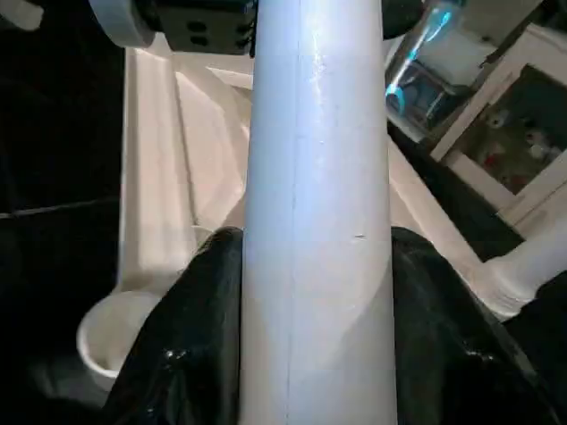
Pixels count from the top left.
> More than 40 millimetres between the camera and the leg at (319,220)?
yes
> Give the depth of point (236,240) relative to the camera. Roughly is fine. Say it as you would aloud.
ninety-five millimetres
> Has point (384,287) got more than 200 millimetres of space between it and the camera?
no
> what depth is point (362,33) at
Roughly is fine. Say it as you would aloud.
one hundred five millimetres
